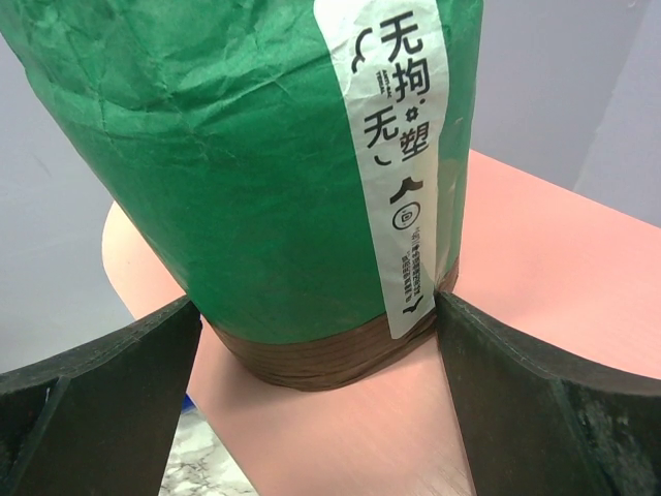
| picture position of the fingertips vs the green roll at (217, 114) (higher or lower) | lower |
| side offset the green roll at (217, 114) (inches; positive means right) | -0.5 |
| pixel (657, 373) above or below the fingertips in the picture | below |
